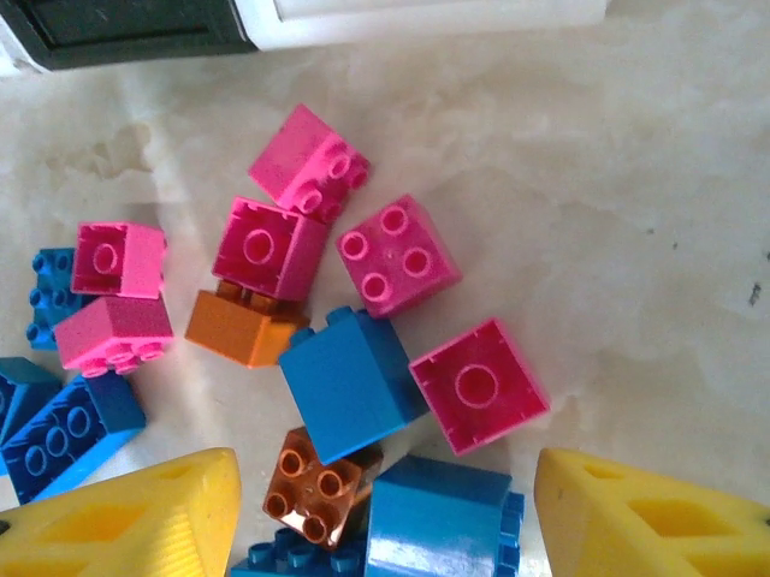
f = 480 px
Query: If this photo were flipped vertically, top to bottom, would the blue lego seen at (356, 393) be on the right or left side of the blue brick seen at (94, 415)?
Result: right
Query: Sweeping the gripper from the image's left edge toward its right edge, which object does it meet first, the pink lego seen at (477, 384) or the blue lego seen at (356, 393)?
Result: the blue lego
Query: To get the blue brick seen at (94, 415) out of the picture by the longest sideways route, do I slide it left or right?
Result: right
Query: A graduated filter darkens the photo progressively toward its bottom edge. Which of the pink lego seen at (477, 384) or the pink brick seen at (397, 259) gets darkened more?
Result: the pink lego
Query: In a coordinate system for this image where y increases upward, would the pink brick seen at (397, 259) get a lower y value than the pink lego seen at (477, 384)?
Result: no
